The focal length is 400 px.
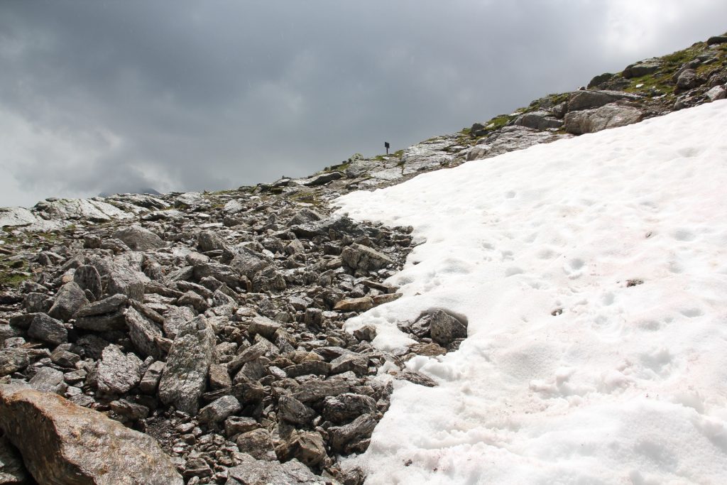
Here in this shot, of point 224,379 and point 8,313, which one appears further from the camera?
point 8,313

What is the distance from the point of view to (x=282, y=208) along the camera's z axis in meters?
25.8

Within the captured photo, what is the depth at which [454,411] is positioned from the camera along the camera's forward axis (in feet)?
24.0

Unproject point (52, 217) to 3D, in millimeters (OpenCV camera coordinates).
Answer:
(-18589, -1487, 23781)

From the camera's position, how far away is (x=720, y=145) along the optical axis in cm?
1683

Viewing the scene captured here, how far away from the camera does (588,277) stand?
11.0 meters

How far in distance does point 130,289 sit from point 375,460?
7562mm

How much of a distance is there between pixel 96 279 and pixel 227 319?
3.99m

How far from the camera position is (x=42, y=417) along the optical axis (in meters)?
5.50

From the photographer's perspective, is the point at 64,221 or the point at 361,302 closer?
the point at 361,302

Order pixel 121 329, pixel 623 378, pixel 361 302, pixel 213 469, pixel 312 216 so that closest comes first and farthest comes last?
pixel 213 469
pixel 623 378
pixel 121 329
pixel 361 302
pixel 312 216

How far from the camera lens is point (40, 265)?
15.4 m

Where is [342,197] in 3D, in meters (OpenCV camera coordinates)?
(-1.51, -3.29, 28.73)

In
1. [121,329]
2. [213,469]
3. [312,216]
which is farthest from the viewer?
[312,216]

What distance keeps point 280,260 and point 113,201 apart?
22.1 metres

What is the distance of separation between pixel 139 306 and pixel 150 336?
1.18 m

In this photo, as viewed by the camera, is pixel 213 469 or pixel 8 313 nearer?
pixel 213 469

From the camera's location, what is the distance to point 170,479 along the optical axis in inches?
217

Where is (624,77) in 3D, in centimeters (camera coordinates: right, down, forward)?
(3182, -2009, 4847)

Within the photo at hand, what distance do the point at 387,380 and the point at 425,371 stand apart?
3.04 ft

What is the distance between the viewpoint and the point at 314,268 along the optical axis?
49.1 ft

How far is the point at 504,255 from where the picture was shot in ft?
44.6

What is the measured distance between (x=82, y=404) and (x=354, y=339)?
219 inches
